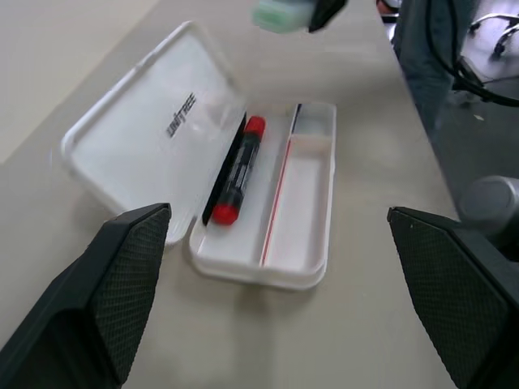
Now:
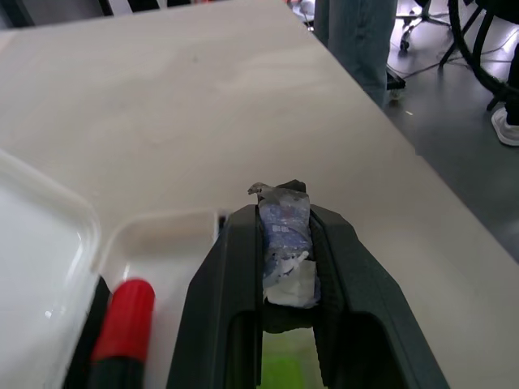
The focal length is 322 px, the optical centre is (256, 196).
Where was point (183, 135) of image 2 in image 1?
[288, 72]
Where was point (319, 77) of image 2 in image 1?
[382, 55]
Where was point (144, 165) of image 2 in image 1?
[265, 82]
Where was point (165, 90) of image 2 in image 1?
[278, 43]
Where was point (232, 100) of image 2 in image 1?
[321, 58]
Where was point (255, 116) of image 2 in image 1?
[333, 70]
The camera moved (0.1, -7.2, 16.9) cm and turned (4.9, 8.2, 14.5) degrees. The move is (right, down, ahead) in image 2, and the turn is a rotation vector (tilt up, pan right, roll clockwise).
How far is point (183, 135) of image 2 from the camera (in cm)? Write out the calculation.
In image 1: (288, 72)
Lens distortion: small
Without the rotation = (288, 72) rotated by (-4.9, -8.2, -14.5) degrees = (214, 104)
Disparity in x = 214 - 183 = 31 px
Pixels from centre = 214 - 256 = -42 px
Depth = (focal length * move right - pixels from centre * move ahead) / disparity = (322 * 0.1 - (-42) * 16.9) / 31 = (32.2 - (-709.8)) / 31 = 742 / 31 = 23.9 cm
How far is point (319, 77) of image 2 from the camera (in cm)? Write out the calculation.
In image 1: (382, 55)
Lens distortion: small
Without the rotation = (382, 55) rotated by (-4.9, -8.2, -14.5) degrees = (296, 72)
Disparity in x = 296 - 319 = -23 px
Pixels from centre = 296 - 256 = 40 px
Depth = (focal length * move right - pixels from centre * move ahead) / disparity = (322 * 0.1 - 40 * 16.9) / (-23) = (32.2 - 676) / (-23) = -643.8 / (-23) = 28.0 cm
